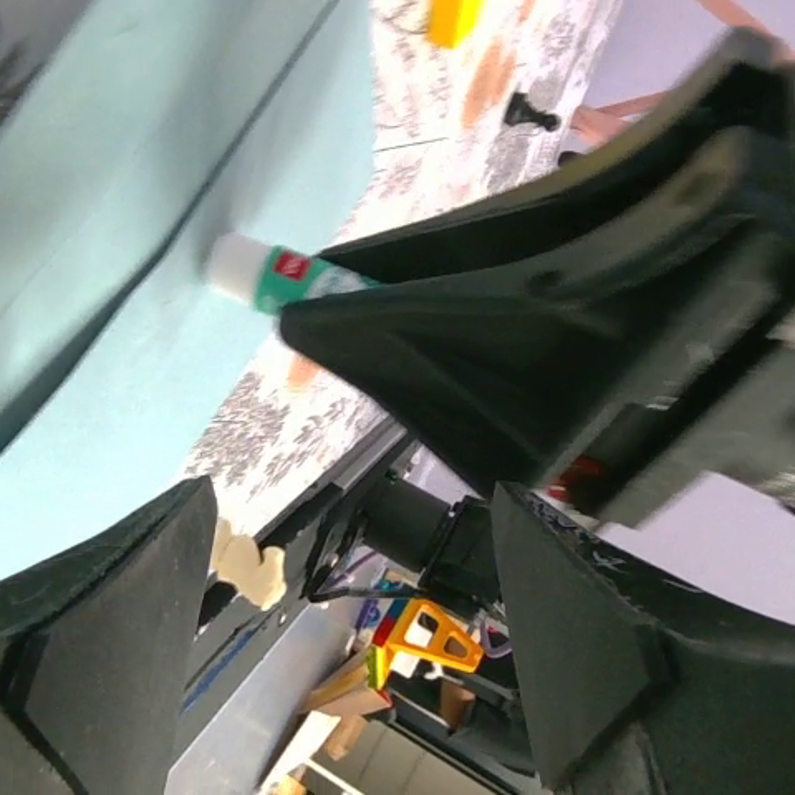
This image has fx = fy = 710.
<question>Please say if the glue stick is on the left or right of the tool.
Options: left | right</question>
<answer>left</answer>
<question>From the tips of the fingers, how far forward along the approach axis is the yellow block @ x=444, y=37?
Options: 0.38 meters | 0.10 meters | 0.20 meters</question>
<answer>0.20 meters</answer>
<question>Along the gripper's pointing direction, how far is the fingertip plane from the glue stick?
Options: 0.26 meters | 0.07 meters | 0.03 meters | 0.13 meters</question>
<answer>0.07 meters</answer>
